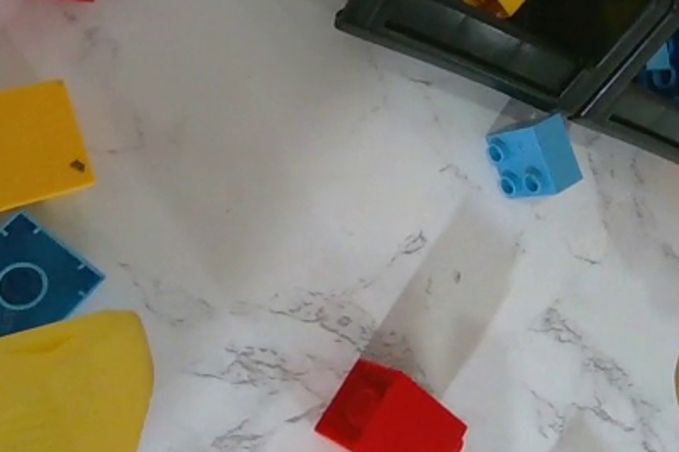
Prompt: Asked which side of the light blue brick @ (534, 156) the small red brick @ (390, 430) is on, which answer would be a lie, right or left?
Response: right

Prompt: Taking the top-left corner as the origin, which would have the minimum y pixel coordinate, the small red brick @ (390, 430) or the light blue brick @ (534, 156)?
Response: the light blue brick

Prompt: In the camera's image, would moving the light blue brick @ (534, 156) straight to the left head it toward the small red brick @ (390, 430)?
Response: yes

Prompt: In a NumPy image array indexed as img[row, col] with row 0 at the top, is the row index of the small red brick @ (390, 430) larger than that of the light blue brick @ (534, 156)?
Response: yes

